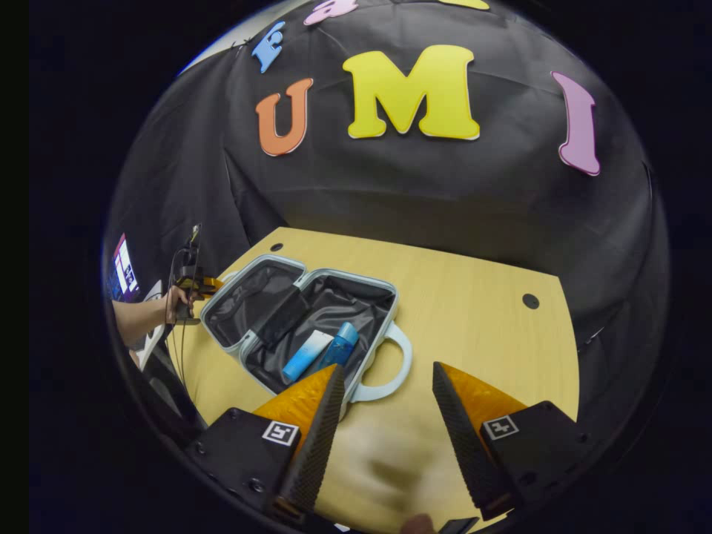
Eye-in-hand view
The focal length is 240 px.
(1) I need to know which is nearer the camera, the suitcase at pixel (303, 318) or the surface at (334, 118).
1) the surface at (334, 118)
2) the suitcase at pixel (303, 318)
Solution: 2
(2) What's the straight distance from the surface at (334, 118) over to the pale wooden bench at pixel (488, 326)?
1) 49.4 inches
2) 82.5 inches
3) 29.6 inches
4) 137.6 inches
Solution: 3
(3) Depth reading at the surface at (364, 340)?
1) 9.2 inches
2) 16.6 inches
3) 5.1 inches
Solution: 2
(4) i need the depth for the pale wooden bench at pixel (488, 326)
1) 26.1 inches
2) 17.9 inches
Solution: 2
